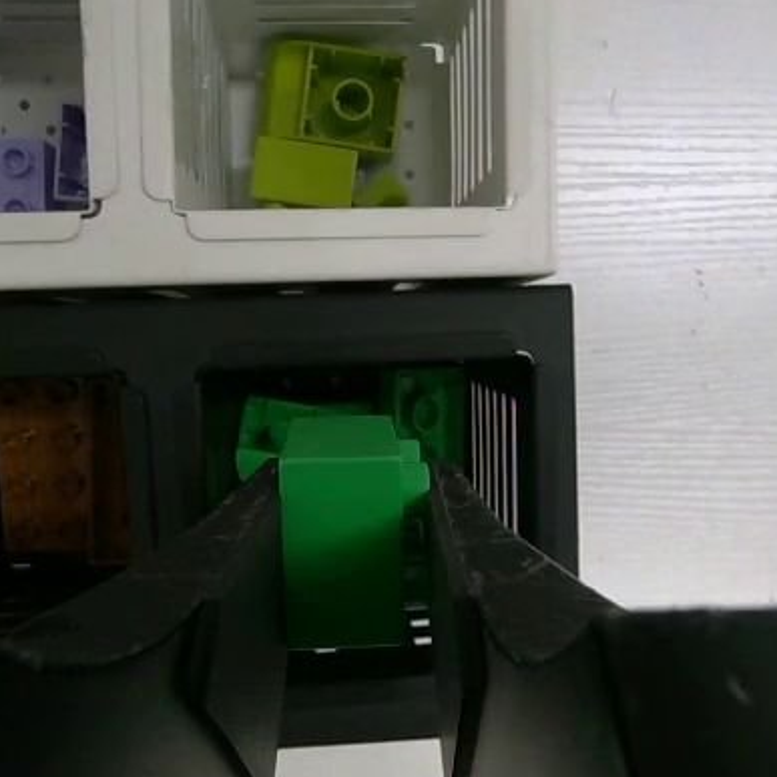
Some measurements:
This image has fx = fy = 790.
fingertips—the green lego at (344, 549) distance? 0.029 m
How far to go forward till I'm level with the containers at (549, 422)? 0.026 m
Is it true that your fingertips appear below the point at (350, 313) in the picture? yes
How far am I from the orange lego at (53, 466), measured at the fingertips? 0.162 m
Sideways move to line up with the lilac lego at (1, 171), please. 0.119 m to the left
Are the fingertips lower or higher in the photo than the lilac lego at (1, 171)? lower
